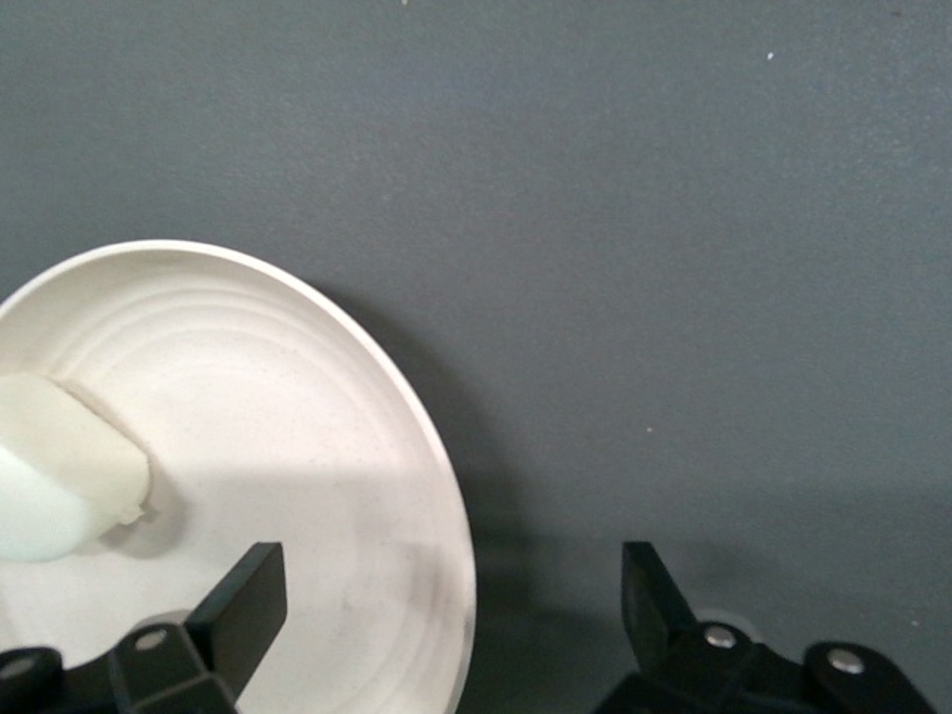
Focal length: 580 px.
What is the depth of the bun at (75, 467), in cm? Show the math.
True span ≈ 4.8 cm
Edges: (75, 399), (75, 549)
Span in pixels = 549 − 399 = 150 px
Depth = focal length × true span / span in pixels = 580 × 4.8 / 150 = 18.6 cm
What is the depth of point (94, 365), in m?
0.201
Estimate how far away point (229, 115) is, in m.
0.197
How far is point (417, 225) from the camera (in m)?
0.186
